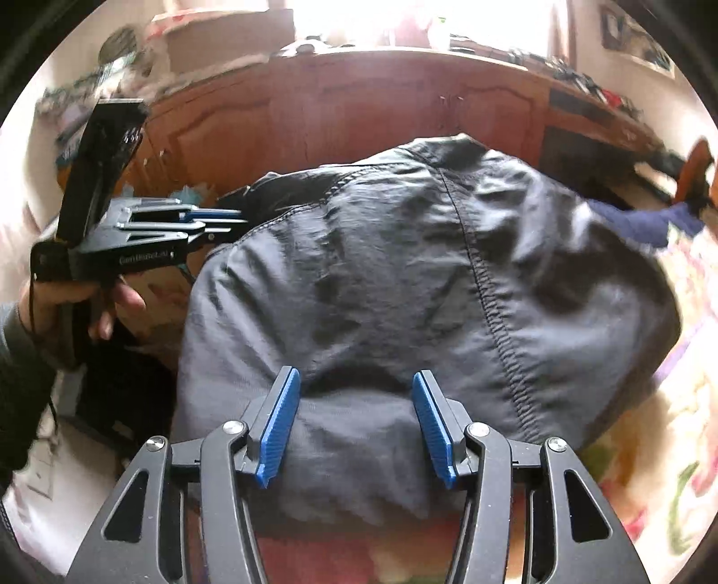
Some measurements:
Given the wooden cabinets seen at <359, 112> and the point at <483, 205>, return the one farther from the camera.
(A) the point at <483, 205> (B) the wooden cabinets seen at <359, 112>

(B) the wooden cabinets seen at <359, 112>

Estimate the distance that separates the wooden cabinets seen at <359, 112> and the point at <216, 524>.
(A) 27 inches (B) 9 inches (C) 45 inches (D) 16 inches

(A) 27 inches

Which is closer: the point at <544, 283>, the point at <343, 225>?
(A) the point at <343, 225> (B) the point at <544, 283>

(B) the point at <544, 283>

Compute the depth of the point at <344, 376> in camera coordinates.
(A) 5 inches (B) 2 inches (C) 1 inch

(A) 5 inches

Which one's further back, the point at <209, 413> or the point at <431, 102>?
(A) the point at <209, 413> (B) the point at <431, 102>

(B) the point at <431, 102>

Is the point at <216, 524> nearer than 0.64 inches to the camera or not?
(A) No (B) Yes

(A) No

